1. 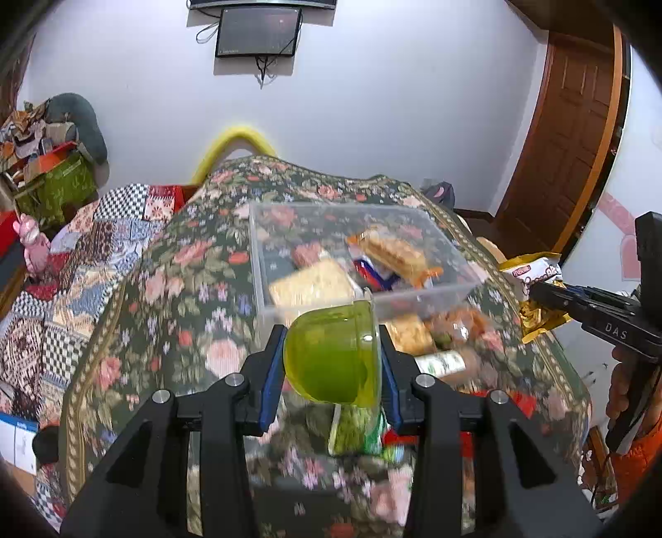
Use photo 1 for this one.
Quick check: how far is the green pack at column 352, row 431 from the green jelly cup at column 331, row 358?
Approximately 12.3 centimeters
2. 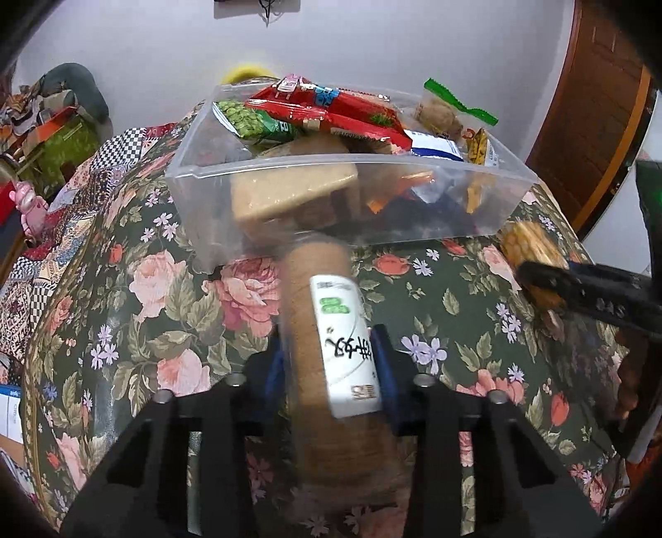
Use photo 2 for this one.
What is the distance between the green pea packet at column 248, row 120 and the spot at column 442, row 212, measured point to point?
Approximately 14.4 centimeters
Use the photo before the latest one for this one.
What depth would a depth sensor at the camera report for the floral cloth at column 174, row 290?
Approximately 26.8 centimeters
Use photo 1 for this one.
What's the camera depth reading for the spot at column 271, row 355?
Approximately 8.8 centimeters
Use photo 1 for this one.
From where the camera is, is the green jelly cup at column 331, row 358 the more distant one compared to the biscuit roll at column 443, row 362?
No
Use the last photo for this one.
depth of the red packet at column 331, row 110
Approximately 11.8 centimeters
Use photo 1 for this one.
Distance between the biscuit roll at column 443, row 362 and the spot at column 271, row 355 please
Approximately 18.9 centimeters
